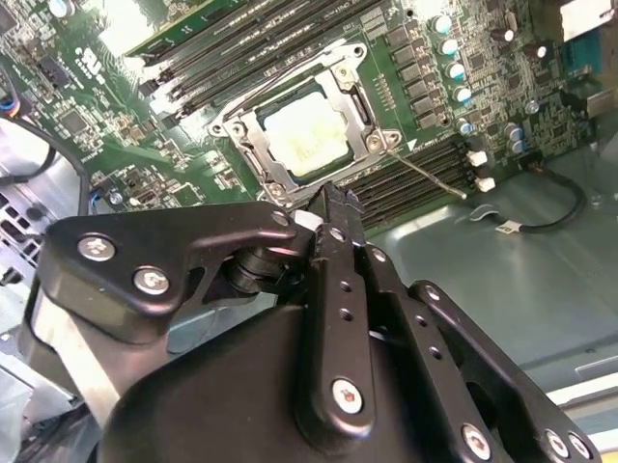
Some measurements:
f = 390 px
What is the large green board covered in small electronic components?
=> A computer motherboard
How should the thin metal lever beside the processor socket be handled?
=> Move it gently along its hinge without bending it or letting it snap against the board.
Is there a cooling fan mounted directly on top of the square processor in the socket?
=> No, it's uncovered.
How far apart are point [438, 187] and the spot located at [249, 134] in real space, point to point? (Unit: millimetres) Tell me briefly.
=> Around 129mm.
